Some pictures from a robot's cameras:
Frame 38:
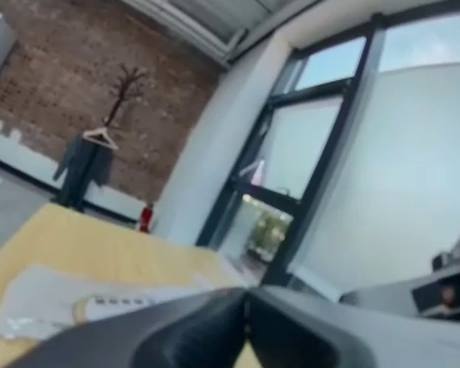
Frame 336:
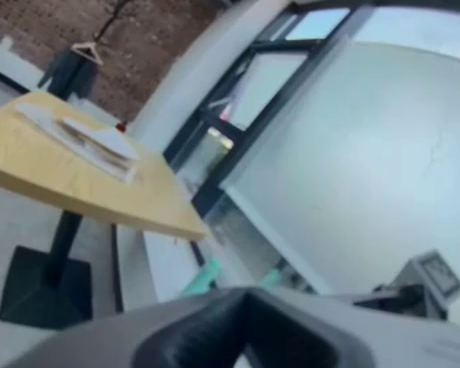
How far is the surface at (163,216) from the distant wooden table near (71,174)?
I'd say 0.8 ft.
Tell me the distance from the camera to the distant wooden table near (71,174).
Roughly 1.2 ft from the viewpoint.
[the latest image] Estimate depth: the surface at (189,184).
Maybe 6.8 ft.
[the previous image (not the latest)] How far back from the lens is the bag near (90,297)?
About 0.9 ft.
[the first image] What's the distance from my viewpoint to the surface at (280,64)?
Roughly 6.0 ft from the viewpoint.
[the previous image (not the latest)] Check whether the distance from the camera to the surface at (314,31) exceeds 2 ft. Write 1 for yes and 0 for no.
1
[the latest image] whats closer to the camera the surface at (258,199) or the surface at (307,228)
Looks like the surface at (307,228).
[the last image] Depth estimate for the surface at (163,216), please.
Roughly 1.6 ft.
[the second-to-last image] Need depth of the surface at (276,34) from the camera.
It's 5.8 ft away.
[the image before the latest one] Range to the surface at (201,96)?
8.9 ft or so.
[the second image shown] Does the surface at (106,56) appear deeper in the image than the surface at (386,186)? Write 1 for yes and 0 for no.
1
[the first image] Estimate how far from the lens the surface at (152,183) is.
Estimated at 8.6 ft.
